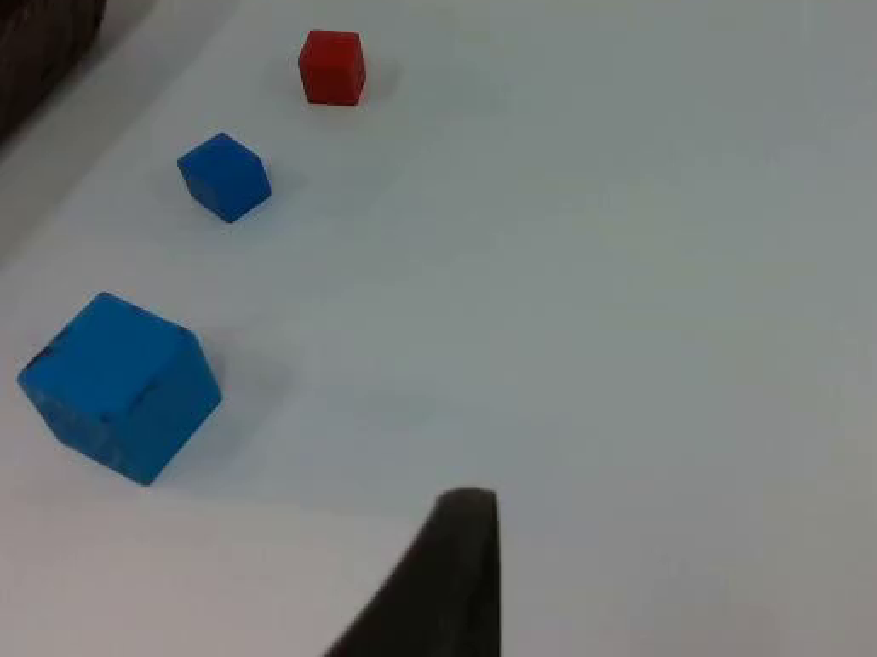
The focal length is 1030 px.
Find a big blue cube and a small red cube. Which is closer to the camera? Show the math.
Big blue cube: pixel (121, 387), depth ≈ 40.8 cm
Small red cube: pixel (331, 65), depth ≈ 57.1 cm
Comparison: 40.8 < 57.1
Answer: big blue cube
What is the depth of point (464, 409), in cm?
45.9
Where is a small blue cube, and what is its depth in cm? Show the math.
Pixel: (227, 176)
Opposite edges: (203, 143), (248, 211)
Size in the image = √((248 - 203)² + (211 - 143)²) = 82 px
Real size ≈ 4.0 cm
Depth = focal length × real size / size in the image = 1030 × 4.0 / 82 = 50.2 cm
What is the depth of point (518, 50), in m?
0.624
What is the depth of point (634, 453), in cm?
44.4
